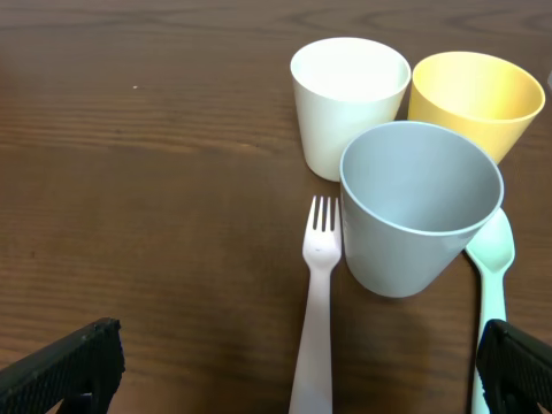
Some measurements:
If x runs from the photo's left edge rightward, is the fork at x=327, y=248's x minus the grey cup at x=421, y=178's x negative? Return JSON.
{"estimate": "yes"}
Is it accurate to tell a viewer of this photo that the yellow cup at x=477, y=96 sits on the left side of the fork at x=327, y=248? Return JSON.
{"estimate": "no"}
If you push the yellow cup at x=477, y=96 toward the centre of the photo, on which side of it are you, right or left? Return JSON.
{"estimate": "right"}
